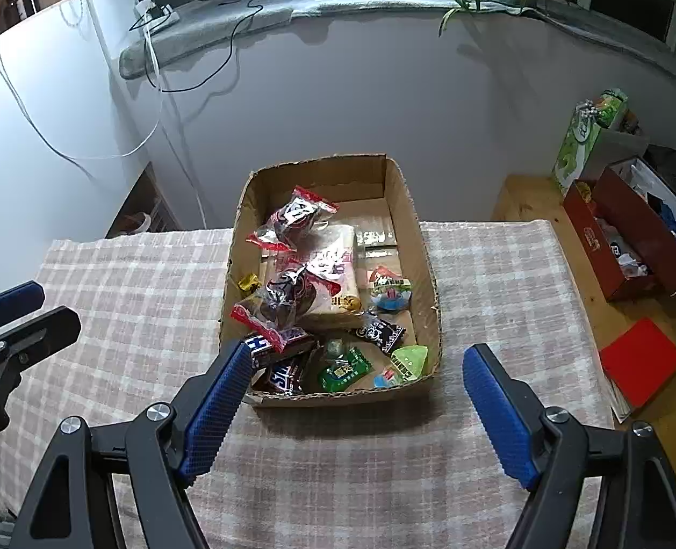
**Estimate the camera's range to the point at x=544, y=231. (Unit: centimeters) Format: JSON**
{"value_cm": 34.6}

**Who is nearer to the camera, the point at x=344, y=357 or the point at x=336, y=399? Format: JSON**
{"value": "point at x=336, y=399"}

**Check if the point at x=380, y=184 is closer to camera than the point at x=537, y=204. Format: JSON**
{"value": true}

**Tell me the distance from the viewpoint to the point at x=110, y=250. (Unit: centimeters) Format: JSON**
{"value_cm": 40.8}

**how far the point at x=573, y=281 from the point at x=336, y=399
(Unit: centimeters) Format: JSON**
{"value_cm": 29.2}

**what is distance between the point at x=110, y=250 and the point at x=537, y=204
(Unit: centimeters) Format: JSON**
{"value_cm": 90.1}

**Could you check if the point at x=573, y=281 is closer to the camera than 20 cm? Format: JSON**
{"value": false}

